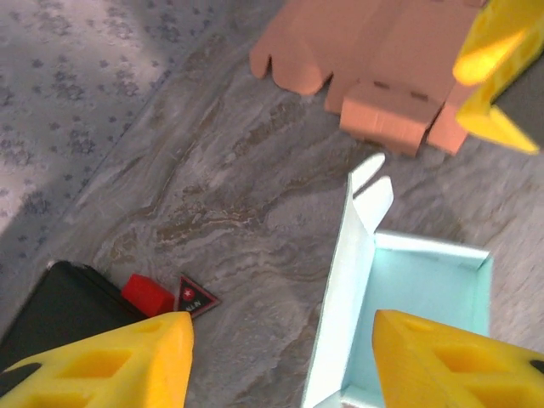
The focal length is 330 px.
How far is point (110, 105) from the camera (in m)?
0.526
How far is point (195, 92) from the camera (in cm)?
52.1
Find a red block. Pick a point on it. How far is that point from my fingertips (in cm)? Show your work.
Where the fingertips would meet: at (280, 330), depth ≈ 9.3 cm
Red block: at (154, 301), depth ≈ 38.8 cm
Ahead = object depth - fingertip depth = 38.8 - 9.3 = 29.5 cm
Right of the fingertips ≈ -14.4 cm
Down from the fingertips ≈ 7.8 cm
Straight-line distance = √(ahead² + right² + down²) = √(29.5² + (-14.4)² + 7.8²) = 33.7 cm
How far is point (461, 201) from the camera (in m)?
0.346
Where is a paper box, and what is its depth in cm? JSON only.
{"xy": [437, 280], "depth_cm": 32.8}
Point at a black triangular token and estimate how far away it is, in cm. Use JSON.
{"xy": [197, 301], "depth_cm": 39.5}
